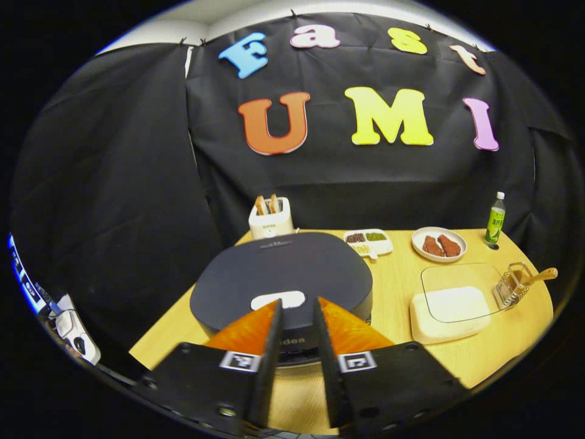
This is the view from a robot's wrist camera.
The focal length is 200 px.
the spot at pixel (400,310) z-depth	352 millimetres
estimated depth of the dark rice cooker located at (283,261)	249 millimetres
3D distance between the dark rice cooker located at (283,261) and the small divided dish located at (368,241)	482 millimetres
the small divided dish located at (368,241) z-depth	642 millimetres
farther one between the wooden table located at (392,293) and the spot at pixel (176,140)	The spot at pixel (176,140)
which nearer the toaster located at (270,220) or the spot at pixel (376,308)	The spot at pixel (376,308)
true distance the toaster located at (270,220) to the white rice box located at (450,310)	554 millimetres
